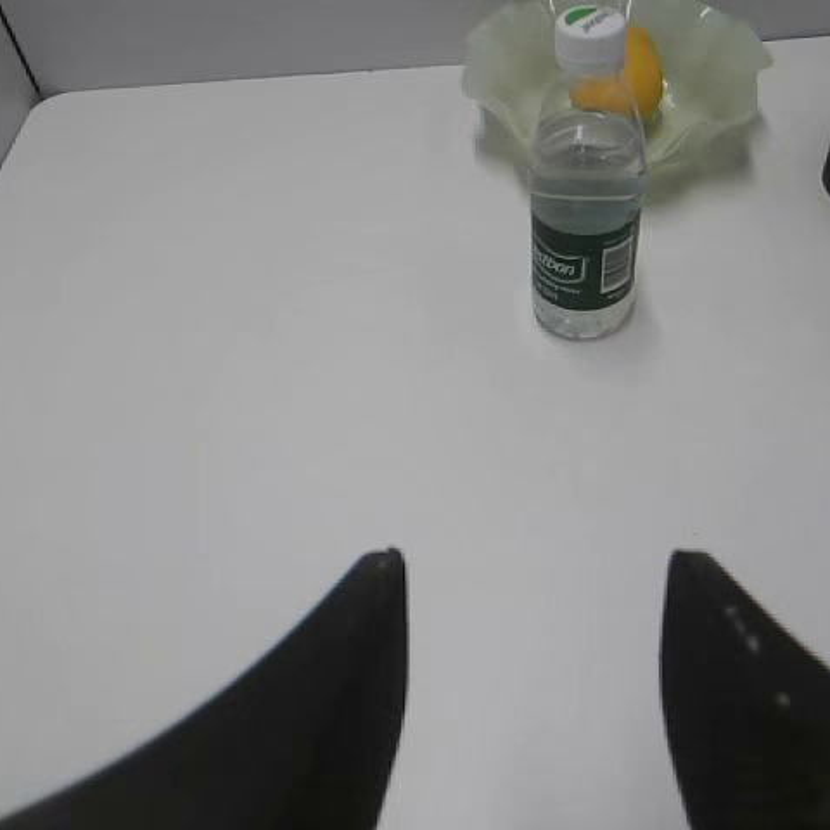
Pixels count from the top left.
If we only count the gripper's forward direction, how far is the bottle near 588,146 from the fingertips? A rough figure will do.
0.32 m
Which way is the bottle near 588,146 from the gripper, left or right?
right
